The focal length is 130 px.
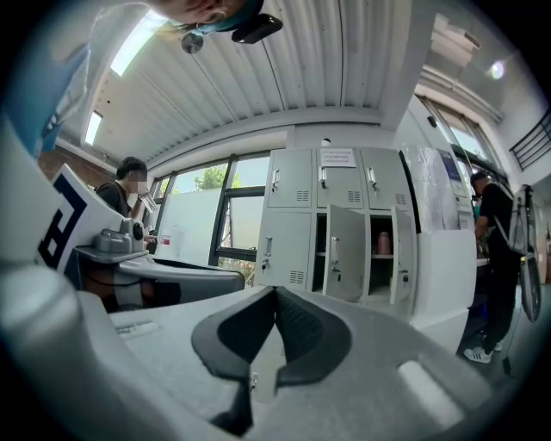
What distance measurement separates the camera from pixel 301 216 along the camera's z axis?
27.94 inches

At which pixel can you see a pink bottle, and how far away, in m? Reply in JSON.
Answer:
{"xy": [385, 242], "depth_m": 0.615}

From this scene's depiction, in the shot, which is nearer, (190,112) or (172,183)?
(190,112)

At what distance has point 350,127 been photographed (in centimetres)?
127.6

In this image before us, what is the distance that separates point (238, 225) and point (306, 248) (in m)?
1.276

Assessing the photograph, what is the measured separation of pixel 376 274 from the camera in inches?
28.50

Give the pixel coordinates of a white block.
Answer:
(441, 283)

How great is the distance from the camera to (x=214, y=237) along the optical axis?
165.5cm

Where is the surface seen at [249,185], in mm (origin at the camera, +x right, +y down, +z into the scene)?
(-390, -491, 1807)

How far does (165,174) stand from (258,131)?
275.8 cm

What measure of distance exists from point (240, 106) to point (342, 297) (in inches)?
88.05

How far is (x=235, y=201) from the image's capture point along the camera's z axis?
1834 mm

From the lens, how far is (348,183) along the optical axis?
2.238ft

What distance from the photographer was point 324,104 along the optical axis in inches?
50.66

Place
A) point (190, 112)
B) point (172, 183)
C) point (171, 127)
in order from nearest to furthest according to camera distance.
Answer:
point (190, 112)
point (171, 127)
point (172, 183)

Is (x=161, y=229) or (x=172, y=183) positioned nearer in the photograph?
(x=161, y=229)

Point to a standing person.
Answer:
(499, 258)

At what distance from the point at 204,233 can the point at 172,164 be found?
1.835m

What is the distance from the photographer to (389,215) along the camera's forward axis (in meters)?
0.579

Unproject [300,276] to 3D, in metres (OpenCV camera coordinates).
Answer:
(0.126, 0.290, 0.634)
